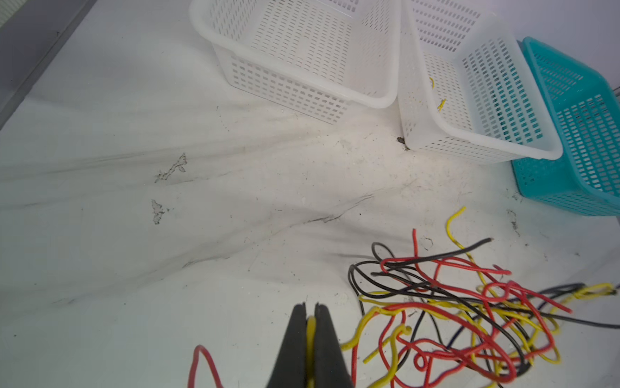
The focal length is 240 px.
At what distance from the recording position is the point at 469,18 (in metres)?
0.501

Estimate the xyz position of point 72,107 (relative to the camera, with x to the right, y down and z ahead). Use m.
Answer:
(-0.289, -0.099, 0.287)

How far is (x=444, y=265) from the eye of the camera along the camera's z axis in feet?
1.206

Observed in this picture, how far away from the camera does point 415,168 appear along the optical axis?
0.417 metres

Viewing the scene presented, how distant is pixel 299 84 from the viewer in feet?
0.985

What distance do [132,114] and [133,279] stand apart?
19.3cm

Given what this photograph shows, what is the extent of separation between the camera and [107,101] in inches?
11.88

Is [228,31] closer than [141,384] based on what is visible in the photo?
No

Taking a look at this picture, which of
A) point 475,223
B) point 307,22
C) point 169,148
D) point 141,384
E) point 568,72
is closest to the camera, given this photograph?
point 141,384

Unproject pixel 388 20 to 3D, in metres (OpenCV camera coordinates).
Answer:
(0.127, -0.262, 0.375)

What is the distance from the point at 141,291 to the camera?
24.9 centimetres

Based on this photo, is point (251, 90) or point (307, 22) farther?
point (307, 22)

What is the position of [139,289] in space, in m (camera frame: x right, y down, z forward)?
(-0.175, 0.091, 0.249)

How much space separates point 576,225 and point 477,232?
28.6 centimetres

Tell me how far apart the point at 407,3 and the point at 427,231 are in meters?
0.359

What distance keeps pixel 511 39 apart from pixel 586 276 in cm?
45.3

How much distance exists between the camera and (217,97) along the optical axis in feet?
1.144

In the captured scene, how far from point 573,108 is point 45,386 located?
102.1 centimetres

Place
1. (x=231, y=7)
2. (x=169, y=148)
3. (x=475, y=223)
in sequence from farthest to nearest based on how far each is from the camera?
(x=475, y=223)
(x=231, y=7)
(x=169, y=148)

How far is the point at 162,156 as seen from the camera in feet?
0.979

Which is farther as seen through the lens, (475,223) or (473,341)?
(475,223)

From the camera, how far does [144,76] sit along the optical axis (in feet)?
1.071

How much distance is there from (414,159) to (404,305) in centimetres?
23.2
